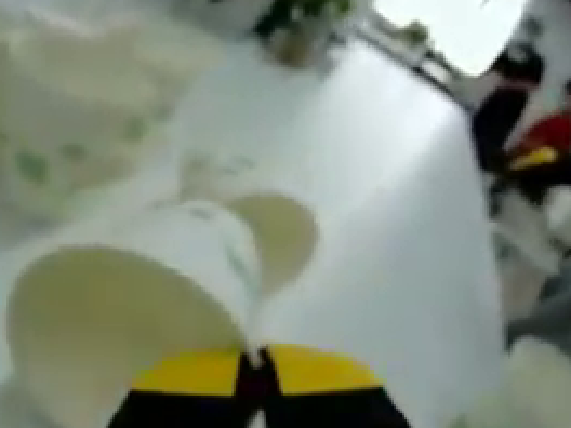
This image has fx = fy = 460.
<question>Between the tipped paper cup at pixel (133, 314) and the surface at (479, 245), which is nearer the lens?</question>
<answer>Should be the tipped paper cup at pixel (133, 314).</answer>
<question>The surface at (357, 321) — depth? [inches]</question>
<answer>12.3in.</answer>
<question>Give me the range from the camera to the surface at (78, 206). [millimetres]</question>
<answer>Estimated at 252mm.</answer>
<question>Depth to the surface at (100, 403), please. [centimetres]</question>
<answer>It's roughly 11.6cm from the lens.</answer>
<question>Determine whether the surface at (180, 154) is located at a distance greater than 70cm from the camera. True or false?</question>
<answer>False.</answer>
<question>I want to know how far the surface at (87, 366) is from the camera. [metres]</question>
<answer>Estimated at 0.114m.</answer>
